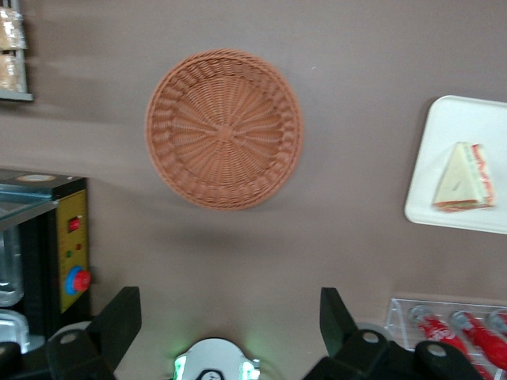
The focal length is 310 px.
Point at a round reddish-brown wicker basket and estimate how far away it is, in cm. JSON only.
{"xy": [224, 120], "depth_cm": 60.1}
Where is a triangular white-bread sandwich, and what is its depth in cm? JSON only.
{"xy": [465, 186], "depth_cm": 62.4}
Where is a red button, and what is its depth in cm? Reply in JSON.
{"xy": [83, 276], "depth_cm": 63.0}
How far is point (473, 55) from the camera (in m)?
0.589
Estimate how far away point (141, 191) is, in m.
0.647
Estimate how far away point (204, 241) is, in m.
0.674
